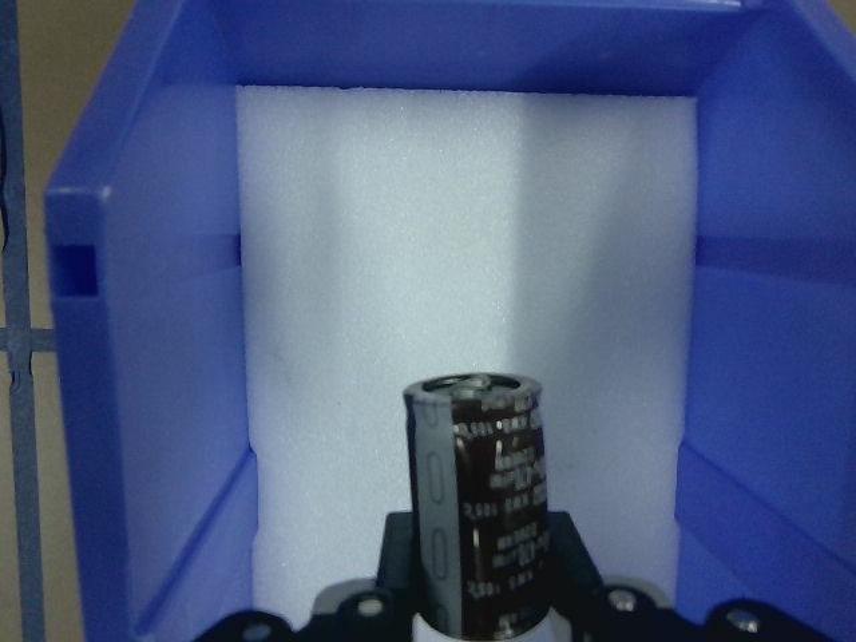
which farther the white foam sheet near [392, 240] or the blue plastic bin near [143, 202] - The white foam sheet.
